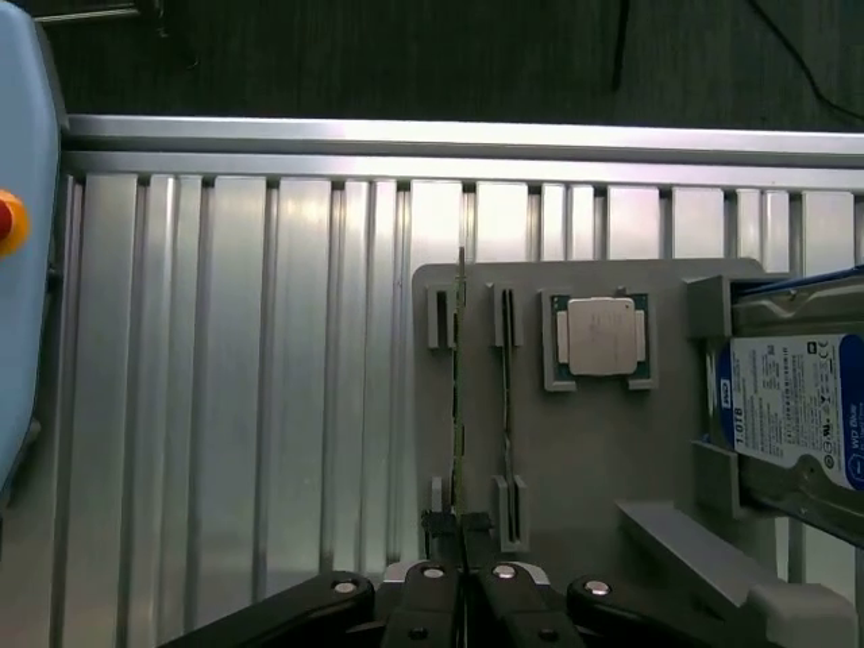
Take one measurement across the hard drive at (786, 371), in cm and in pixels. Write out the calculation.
True size ≈ 10.5 cm
Opposite edges: (786, 281), (786, 513)
Size in pixels = 513 - 281 = 232 px
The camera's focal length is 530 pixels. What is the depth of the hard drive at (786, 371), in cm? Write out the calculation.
Depth = focal length * true size / size in pixels = 530 * 10.5 / 232 = 24.0 cm
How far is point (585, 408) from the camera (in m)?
0.31
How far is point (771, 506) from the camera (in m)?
0.25
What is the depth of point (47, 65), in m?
0.29
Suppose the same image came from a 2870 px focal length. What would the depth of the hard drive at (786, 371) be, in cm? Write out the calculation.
Depth = focal length * true size / size in pixels = 2870 * 10.5 / 232 = 129.9 cm
